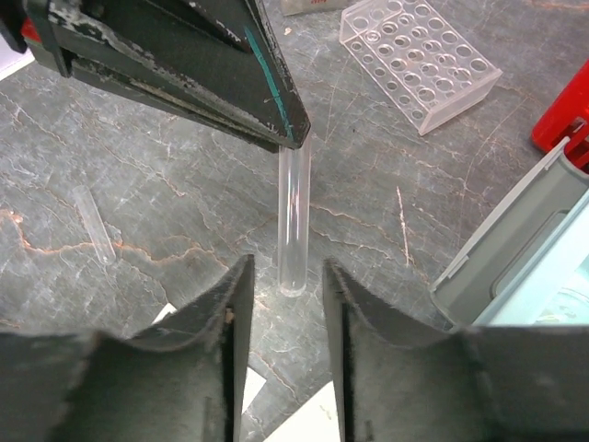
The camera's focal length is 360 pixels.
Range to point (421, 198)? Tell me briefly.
Measured from the camera, point (421, 198) is 30.4 cm away.
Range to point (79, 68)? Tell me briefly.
Measured from the camera, point (79, 68) is 11.9 cm away.
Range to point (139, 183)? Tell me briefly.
Measured from the camera, point (139, 183) is 31.9 cm away.
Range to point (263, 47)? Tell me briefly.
Measured from the camera, point (263, 47) is 12.4 cm away.
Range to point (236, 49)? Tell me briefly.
Measured from the camera, point (236, 49) is 11.9 cm away.
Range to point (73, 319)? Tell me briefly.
Measured from the camera, point (73, 319) is 28.3 cm away.
